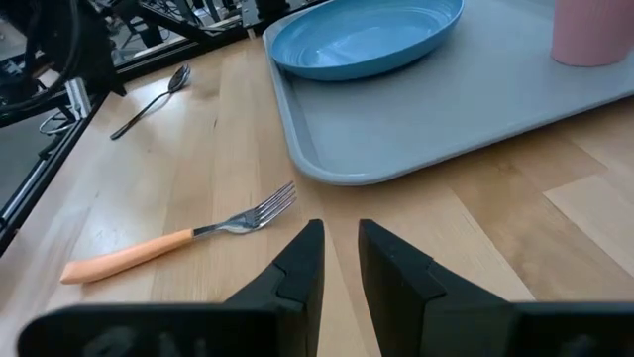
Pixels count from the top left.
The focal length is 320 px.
Query: Could the gripper sweep through the whole right half of the photo and hit the part of the tray near (475, 109)?
Result: yes
Query: Turning the image 90 degrees clockwise, in which half would the fork near (174, 241) land, bottom or top?
Result: top
